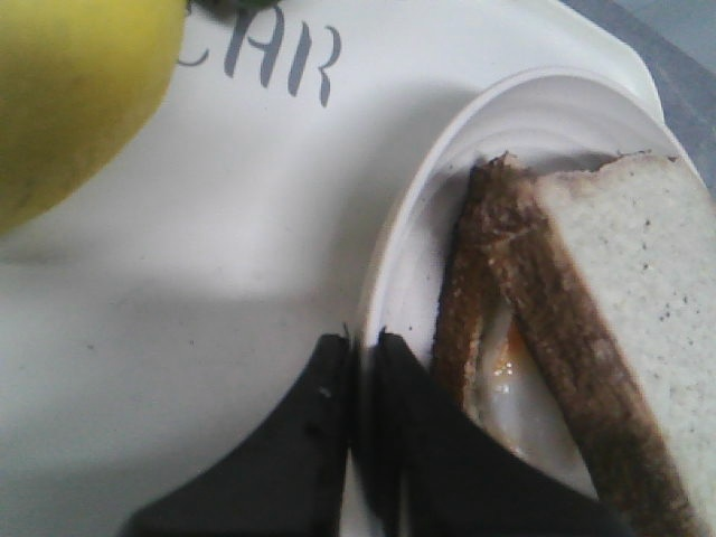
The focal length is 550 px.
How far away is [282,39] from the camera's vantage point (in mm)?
180

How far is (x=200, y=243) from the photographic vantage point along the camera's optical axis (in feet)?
0.485

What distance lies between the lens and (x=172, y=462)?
132mm

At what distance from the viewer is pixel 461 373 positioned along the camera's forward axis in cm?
15.4

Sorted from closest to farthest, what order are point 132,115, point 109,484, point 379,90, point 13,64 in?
point 13,64 → point 132,115 → point 109,484 → point 379,90

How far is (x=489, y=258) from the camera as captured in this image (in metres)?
0.157

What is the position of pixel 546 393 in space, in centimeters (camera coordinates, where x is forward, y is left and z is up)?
(17.3, -5.9, -4.7)

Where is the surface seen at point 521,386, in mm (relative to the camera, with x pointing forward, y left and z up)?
(169, -50, -44)

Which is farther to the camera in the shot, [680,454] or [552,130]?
[552,130]

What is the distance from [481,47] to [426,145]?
70 mm

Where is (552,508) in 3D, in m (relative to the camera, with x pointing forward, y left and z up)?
(0.060, -0.021, -0.029)

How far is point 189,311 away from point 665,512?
0.428 feet

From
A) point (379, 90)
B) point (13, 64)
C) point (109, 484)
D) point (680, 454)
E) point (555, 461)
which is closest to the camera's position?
point (13, 64)

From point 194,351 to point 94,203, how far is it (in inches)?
1.73

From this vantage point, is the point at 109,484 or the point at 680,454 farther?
the point at 680,454

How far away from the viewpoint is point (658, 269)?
0.165 m

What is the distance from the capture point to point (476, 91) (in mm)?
243

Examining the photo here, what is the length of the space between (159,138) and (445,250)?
0.089 metres

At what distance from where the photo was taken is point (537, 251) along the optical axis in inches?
5.86

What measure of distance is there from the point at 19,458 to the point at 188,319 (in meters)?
0.045

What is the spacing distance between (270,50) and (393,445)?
5.23 inches

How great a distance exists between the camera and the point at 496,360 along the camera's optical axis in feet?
0.542
